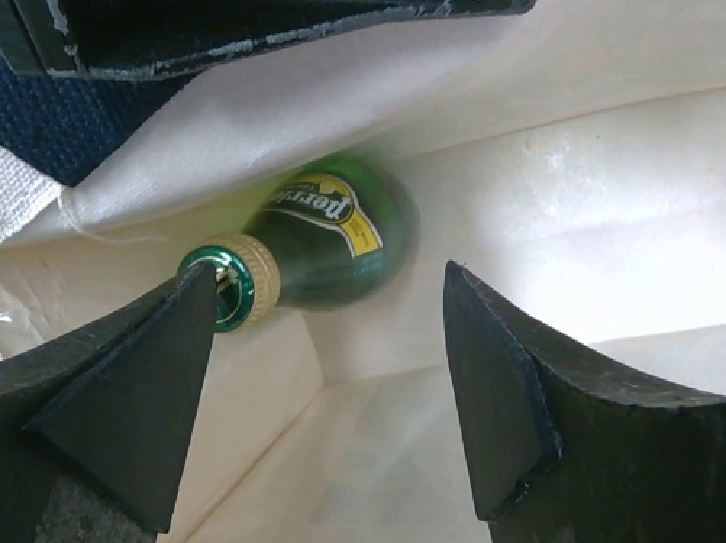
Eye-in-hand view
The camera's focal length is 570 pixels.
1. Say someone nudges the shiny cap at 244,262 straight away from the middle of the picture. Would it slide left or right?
left
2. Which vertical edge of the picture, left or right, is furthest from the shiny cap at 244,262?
right
